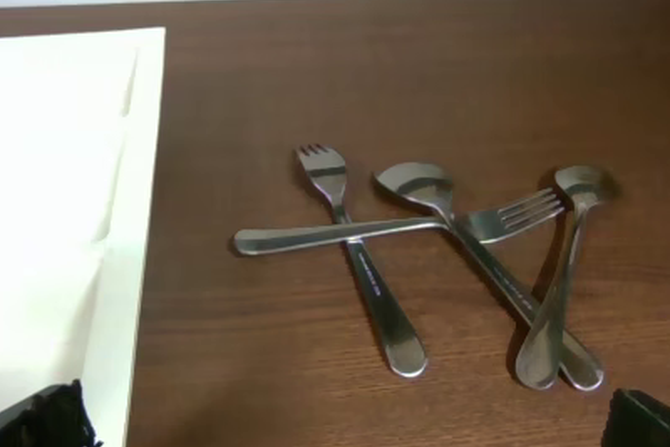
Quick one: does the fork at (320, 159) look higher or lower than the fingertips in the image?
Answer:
Higher.
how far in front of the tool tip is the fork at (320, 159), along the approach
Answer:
Approximately 271 mm.
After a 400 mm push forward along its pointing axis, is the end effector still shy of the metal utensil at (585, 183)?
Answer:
No.
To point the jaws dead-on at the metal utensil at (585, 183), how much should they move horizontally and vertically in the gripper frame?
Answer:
157 mm to the right and 56 mm down.
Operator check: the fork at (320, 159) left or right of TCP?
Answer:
Left.
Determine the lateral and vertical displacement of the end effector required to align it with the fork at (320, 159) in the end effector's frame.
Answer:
15 mm to the left and 45 mm down.
